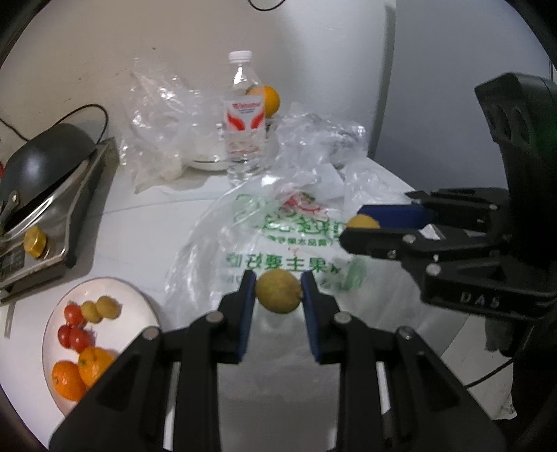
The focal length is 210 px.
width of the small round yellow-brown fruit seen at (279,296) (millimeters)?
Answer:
about 26 millimetres
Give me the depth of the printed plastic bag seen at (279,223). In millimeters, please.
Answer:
about 284 millimetres
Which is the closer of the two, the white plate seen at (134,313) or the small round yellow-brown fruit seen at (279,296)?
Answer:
the small round yellow-brown fruit
